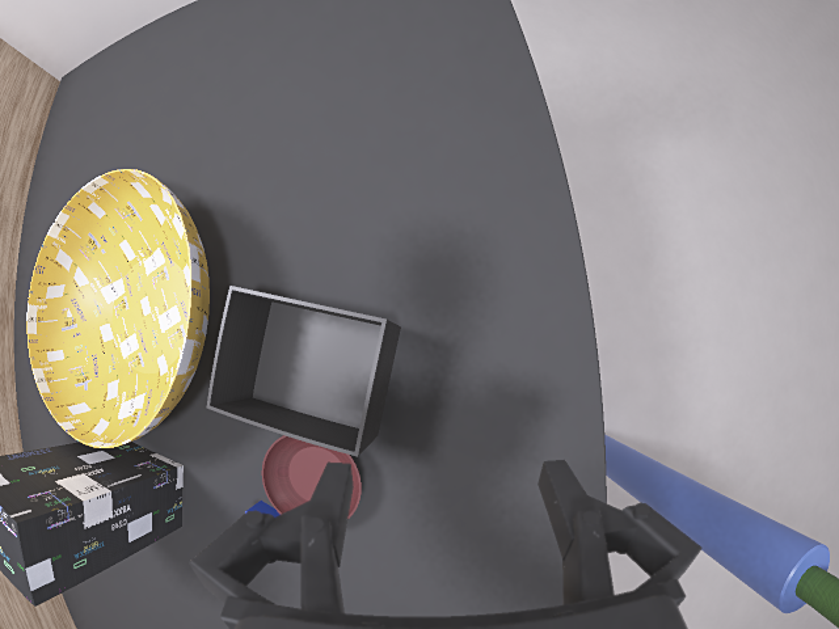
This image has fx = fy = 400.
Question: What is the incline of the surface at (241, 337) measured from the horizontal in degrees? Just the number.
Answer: 90

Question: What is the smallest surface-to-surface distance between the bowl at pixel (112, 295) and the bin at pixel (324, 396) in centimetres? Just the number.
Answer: 1.7

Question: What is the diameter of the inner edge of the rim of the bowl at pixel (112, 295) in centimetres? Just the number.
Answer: 22.8

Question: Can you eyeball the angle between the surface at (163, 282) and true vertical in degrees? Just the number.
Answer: 90

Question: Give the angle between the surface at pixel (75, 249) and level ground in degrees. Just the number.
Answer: 59

